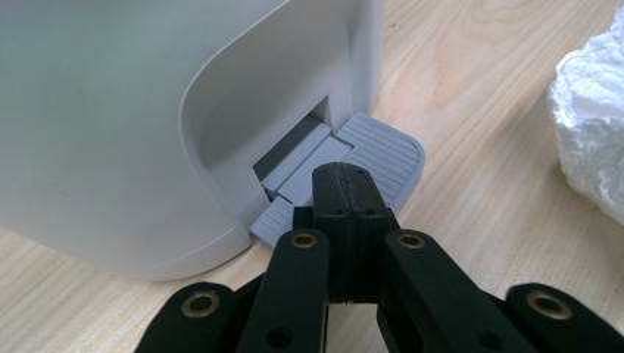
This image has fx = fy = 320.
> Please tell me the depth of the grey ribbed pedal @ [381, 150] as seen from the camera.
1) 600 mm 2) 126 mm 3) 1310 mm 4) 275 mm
2
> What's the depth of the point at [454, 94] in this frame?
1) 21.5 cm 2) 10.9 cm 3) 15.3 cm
3
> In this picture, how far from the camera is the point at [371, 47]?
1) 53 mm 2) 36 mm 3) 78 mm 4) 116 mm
4
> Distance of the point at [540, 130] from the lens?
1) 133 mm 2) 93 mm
1
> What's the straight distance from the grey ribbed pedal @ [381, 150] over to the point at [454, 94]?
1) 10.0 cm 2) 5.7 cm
2
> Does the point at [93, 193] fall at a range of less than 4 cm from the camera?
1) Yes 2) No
2
